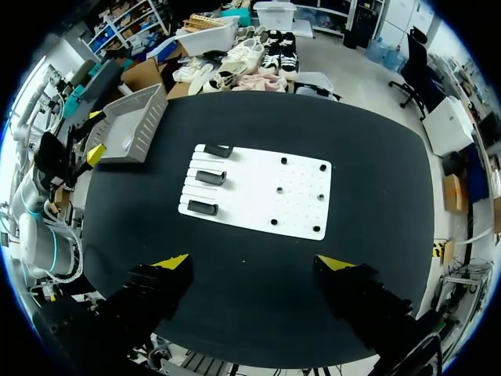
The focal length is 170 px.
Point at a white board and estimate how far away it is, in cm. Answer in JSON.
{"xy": [249, 201], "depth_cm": 31.4}
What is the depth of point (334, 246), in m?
0.285
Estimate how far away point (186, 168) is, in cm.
35.3
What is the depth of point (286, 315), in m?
0.267
